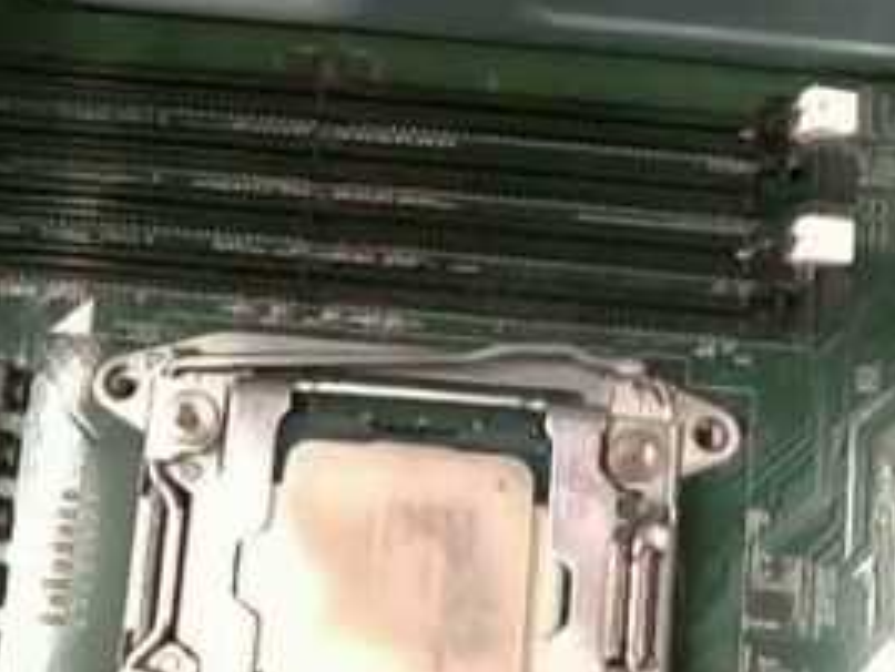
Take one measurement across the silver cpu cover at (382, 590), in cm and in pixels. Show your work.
Real size ≈ 8.2 cm
Edges: (132, 579), (670, 604)
Apparent size = sqrt((670 - 132)^2 + (604 - 579)^2) = 539 px
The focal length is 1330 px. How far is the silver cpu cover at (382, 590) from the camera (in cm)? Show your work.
Depth = focal length * real size / apparent size = 1330 * 8.2 / 539 = 20.2 cm
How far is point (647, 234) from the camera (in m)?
0.213
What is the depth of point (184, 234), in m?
0.214
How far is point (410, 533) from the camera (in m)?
0.200
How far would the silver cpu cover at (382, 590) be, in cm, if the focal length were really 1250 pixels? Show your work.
Depth = focal length * real size / apparent size = 1250 * 8.2 / 539 = 19.0 cm
